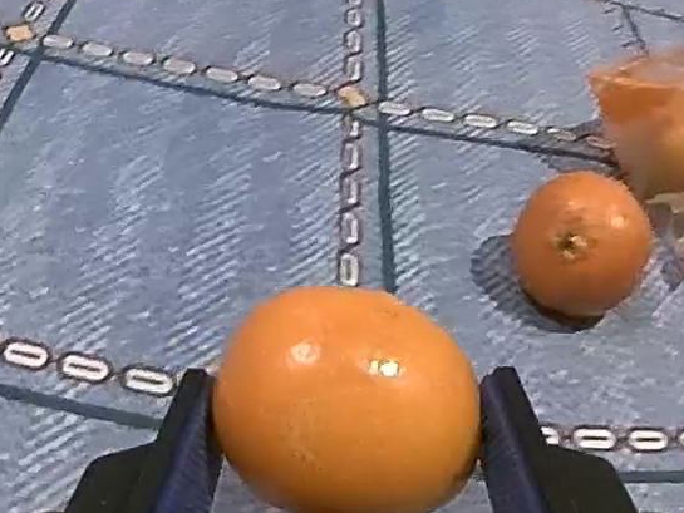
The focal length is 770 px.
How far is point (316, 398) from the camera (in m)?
0.102
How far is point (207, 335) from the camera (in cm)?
19.0
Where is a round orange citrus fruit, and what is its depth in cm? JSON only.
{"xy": [347, 408], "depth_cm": 10.2}
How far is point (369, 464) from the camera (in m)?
0.101
